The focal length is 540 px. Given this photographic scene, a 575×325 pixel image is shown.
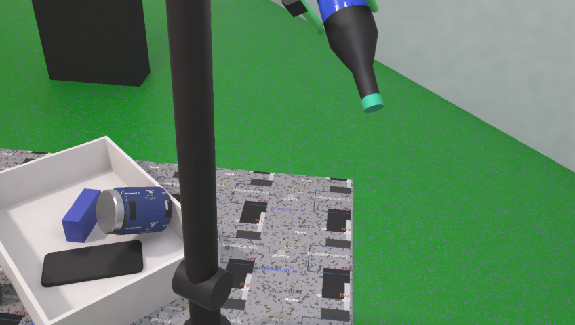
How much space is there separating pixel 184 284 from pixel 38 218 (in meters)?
0.43

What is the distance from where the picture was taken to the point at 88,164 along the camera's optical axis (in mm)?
1050

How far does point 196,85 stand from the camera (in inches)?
20.30

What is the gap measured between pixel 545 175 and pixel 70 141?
2.37m

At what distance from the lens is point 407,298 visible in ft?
6.46

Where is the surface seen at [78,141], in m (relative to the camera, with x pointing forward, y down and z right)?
(2.769, -0.109, -1.066)

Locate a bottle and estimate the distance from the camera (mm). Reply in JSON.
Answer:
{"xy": [354, 44], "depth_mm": 794}

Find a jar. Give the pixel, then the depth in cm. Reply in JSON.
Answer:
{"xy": [133, 210], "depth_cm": 83.7}

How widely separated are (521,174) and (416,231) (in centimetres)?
75.3

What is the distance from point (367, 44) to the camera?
79.7 cm

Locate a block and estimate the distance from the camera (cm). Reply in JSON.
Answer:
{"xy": [81, 216], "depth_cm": 89.2}

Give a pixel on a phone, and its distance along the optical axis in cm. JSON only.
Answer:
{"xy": [92, 263], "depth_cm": 85.8}

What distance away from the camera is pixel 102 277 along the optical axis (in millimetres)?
840

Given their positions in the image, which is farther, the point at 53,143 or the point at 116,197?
the point at 53,143

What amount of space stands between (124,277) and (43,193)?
289 millimetres

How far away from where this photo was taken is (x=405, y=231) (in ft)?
7.46

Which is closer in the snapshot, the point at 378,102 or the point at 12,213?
the point at 378,102

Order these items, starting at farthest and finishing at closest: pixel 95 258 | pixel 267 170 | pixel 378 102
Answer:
pixel 267 170, pixel 95 258, pixel 378 102

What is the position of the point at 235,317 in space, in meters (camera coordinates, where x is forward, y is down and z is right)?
(0.794, 0.226, -0.076)

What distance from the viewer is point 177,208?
88.9 centimetres

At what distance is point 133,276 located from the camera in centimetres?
84.9
